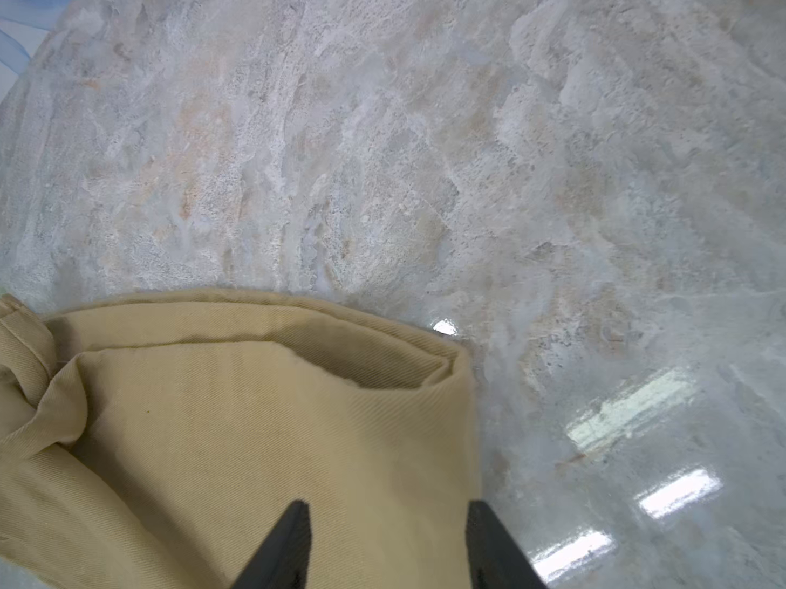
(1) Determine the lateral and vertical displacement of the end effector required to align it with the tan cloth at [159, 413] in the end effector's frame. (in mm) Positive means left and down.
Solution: (+173, +90)
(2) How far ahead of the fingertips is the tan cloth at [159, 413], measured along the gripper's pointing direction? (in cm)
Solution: 14.0
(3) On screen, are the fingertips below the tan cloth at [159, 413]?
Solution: yes
